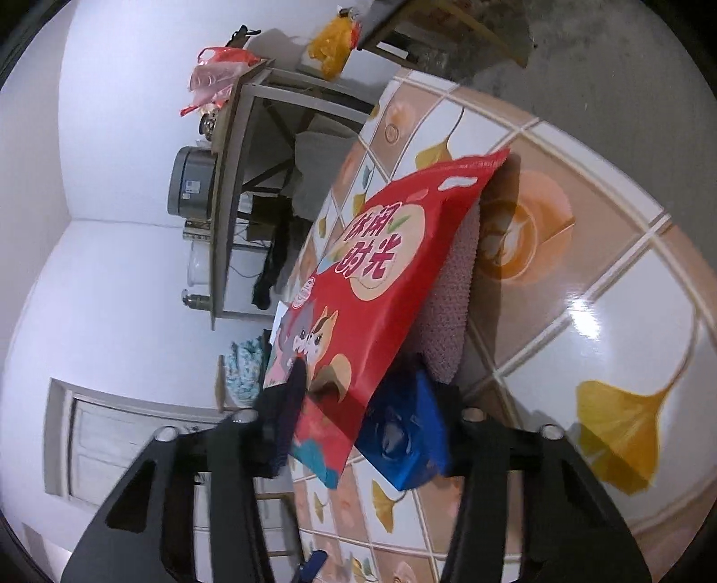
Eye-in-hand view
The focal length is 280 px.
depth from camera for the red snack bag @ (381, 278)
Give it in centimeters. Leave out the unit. 11.4
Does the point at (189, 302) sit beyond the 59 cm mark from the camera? Yes.
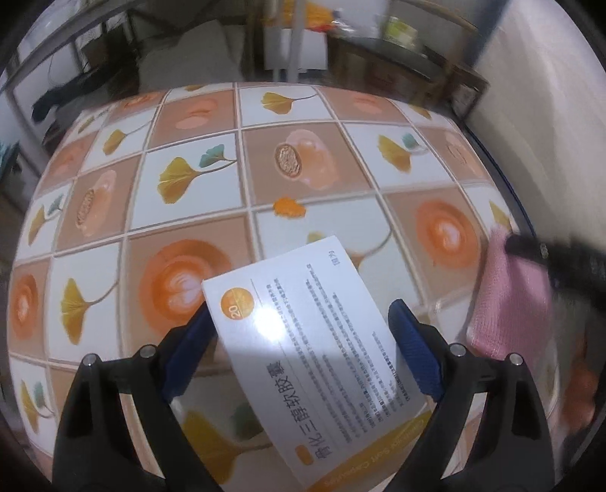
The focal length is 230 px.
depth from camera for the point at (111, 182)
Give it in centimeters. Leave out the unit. 15.6
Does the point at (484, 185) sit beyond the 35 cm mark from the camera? No.
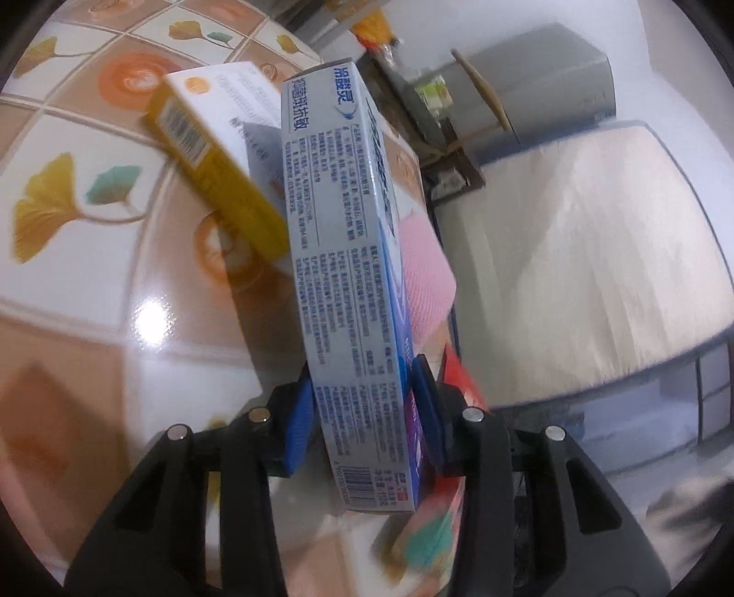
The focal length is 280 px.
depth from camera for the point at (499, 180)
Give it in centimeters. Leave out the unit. 151.4
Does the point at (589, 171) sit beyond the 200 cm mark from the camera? No.
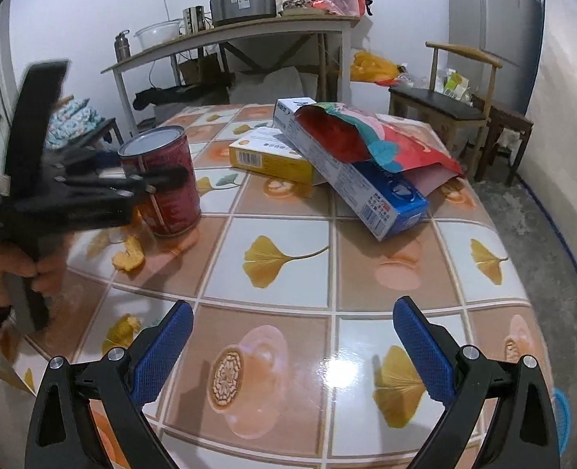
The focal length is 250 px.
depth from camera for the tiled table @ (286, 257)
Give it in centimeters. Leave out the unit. 20.2
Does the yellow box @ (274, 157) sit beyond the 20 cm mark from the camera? Yes.
